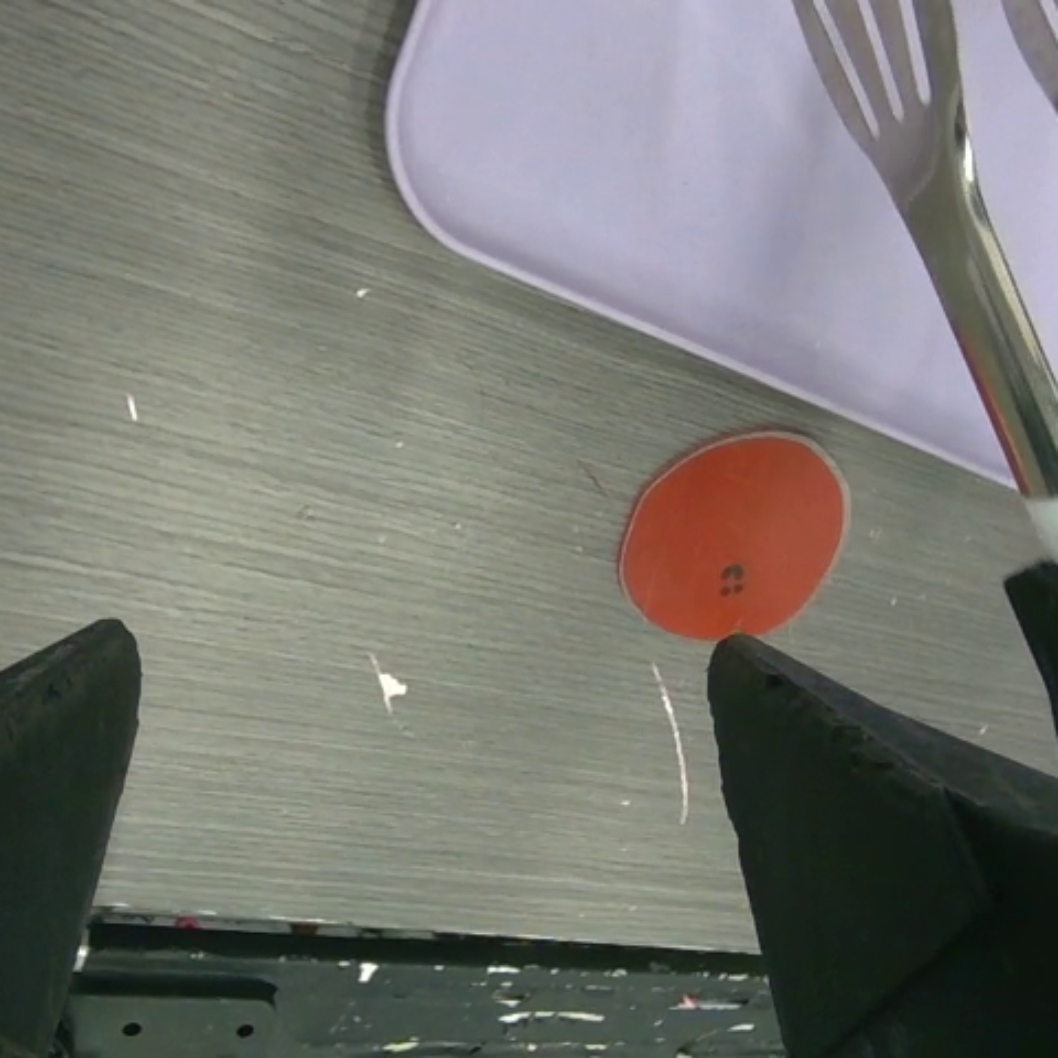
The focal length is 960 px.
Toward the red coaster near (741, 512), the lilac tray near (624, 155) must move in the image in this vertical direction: down.
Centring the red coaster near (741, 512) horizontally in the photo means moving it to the left.
